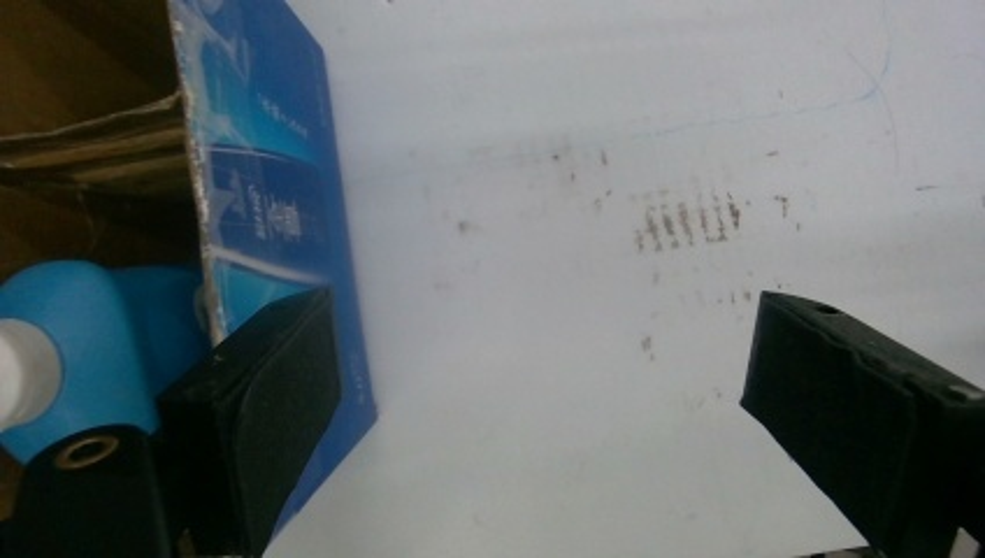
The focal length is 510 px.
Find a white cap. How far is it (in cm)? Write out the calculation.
Pixel: (29, 354)
Endpoints: (31, 324), (31, 419)
Apparent span = 419 - 324 = 95 px
Real span ≈ 2.8 cm
Distance from the camera = focal length × real span / apparent span = 510 × 2.8 / 95 = 15.0 cm
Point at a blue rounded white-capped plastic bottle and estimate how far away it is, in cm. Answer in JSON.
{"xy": [103, 338], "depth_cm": 16.3}
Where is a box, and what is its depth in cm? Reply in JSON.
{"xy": [168, 166], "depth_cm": 22.1}
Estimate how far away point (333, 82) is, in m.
0.329
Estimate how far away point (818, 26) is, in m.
0.332
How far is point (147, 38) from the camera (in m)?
0.286
